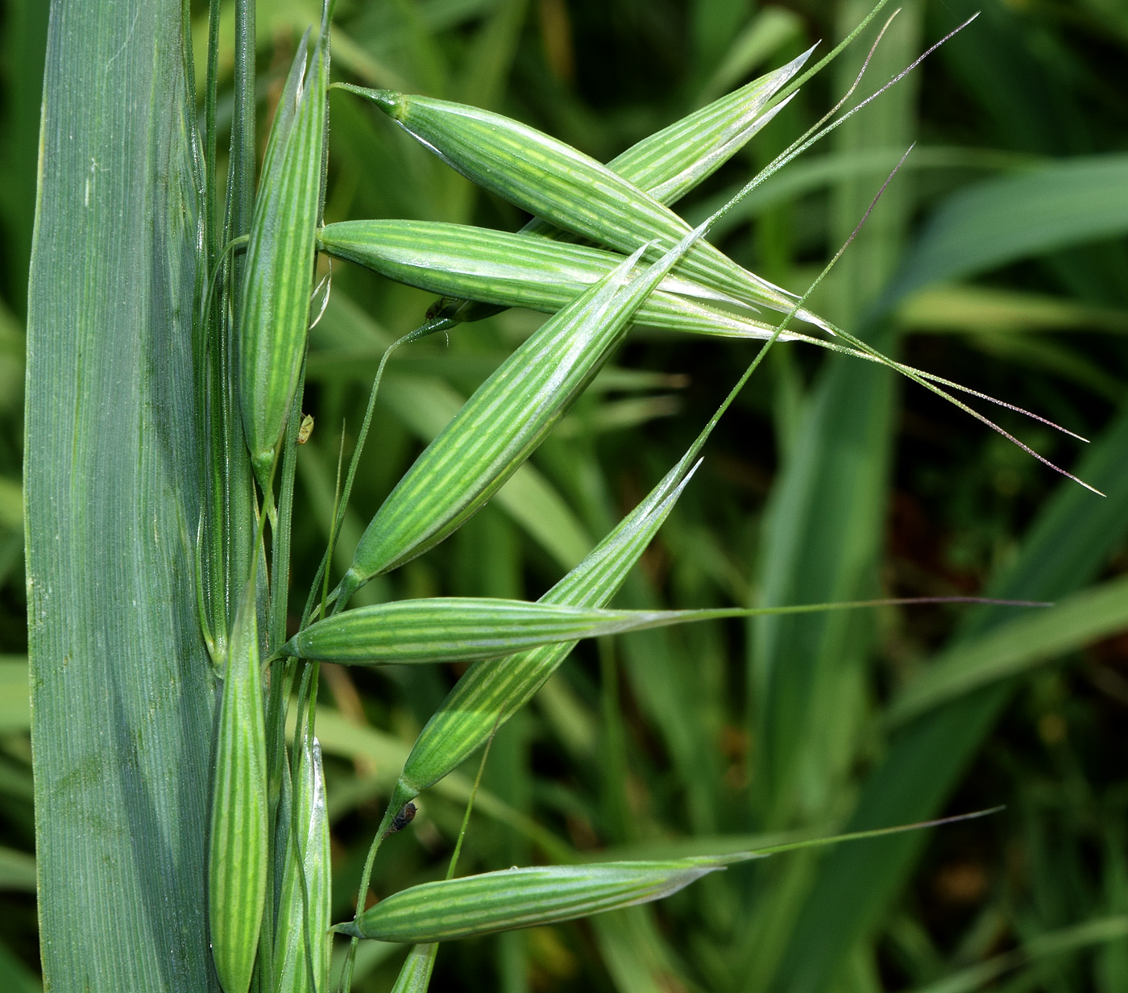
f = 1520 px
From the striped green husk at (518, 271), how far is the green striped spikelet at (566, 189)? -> 0.5 cm
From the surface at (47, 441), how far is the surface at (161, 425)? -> 0.6 cm
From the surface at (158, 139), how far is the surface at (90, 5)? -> 0.8 cm
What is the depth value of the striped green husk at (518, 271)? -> 7.8 cm
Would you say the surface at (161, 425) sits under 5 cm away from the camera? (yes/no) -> no
